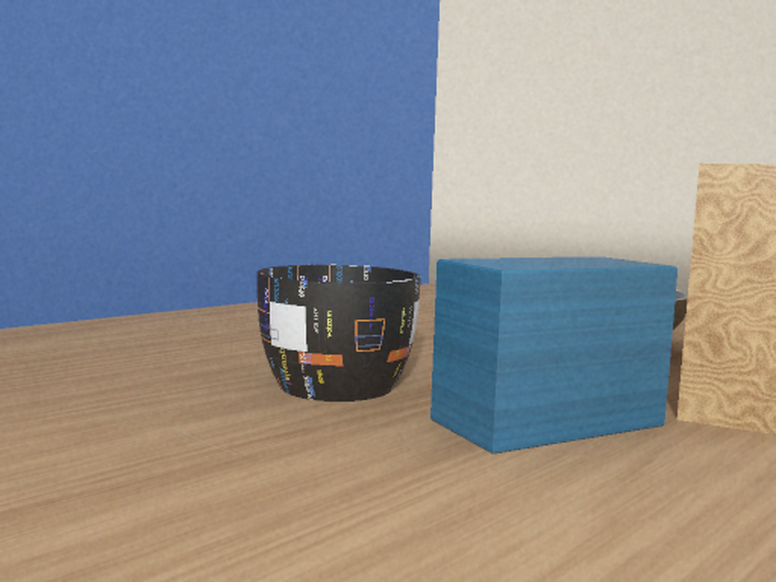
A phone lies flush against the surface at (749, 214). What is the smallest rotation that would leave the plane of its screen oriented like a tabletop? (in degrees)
90 deg.

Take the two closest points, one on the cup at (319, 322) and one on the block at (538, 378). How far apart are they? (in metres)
0.031 metres.

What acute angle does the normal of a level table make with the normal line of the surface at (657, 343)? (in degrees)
90 deg.

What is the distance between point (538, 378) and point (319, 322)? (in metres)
0.110 metres.

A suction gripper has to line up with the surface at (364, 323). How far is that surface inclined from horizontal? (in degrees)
86 deg.

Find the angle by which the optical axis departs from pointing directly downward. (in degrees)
82 deg.

